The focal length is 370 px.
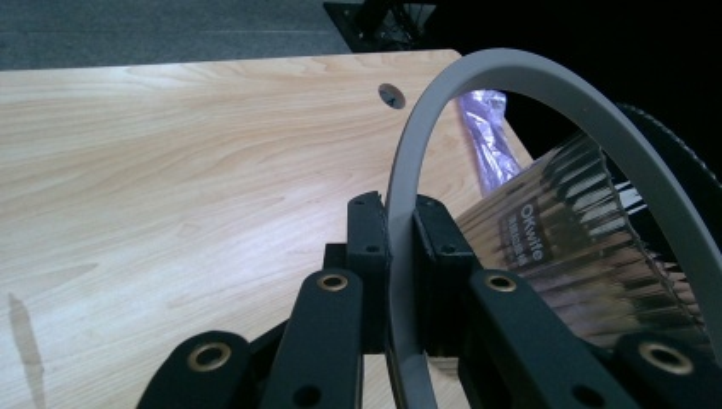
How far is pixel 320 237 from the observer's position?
1.310ft

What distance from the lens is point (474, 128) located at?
62.7 cm

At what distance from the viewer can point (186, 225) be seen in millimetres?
337

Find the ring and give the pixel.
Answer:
[511, 77]

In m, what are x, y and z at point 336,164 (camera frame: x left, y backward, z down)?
(0.030, -0.455, -0.050)

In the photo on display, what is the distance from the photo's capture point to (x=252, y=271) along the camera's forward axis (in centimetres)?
34.8

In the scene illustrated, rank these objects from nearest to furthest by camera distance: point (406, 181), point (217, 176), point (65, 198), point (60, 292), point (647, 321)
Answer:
1. point (406, 181)
2. point (647, 321)
3. point (60, 292)
4. point (65, 198)
5. point (217, 176)

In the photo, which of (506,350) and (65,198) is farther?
(65,198)

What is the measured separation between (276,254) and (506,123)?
0.527 meters

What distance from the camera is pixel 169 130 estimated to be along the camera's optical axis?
0.370 m

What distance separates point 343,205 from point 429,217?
0.342 meters

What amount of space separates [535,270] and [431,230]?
0.665 ft

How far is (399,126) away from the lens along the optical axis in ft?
1.781

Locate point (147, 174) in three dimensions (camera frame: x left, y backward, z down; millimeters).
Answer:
(198, -341, -28)

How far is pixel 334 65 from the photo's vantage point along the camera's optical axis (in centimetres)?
53.6

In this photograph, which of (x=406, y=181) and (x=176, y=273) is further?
(x=176, y=273)

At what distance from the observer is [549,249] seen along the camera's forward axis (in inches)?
9.71

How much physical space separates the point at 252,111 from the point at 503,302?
414 mm
